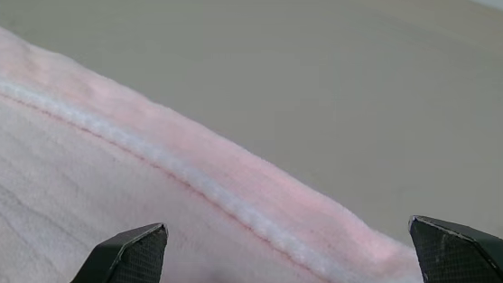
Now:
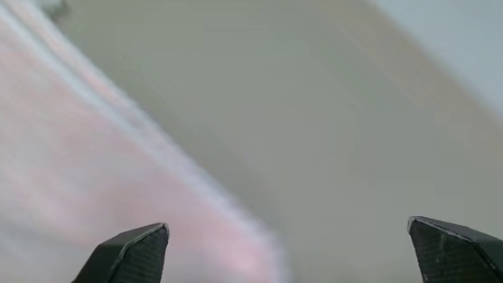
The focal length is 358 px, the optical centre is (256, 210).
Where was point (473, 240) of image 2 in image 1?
on the gripper
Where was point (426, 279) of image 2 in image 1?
on the gripper
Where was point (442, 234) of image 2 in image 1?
on the gripper
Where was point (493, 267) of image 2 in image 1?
on the gripper
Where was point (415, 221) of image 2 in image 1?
on the gripper
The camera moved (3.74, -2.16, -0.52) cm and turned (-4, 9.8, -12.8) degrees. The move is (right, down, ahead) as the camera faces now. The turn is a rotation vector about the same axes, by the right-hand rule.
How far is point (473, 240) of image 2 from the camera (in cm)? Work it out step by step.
Match in image 1: it moves with the camera, so can't triangulate
Depth ~ 7.5 cm
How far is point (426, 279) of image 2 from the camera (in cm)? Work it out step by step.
Match in image 1: it moves with the camera, so can't triangulate
Depth ~ 9.3 cm
